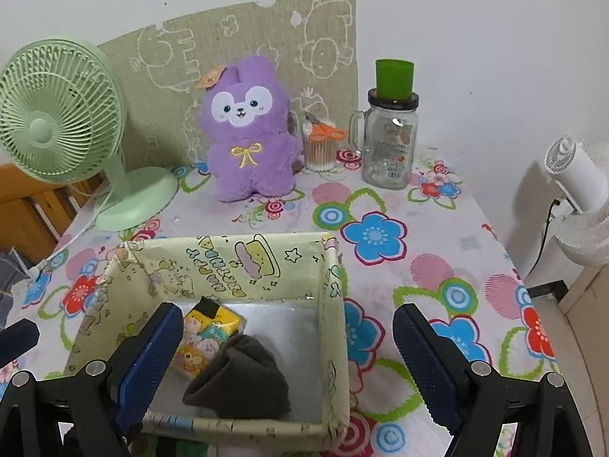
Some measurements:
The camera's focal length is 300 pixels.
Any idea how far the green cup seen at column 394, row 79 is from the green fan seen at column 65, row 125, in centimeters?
Around 41.1 centimetres.

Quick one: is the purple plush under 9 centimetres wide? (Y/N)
N.

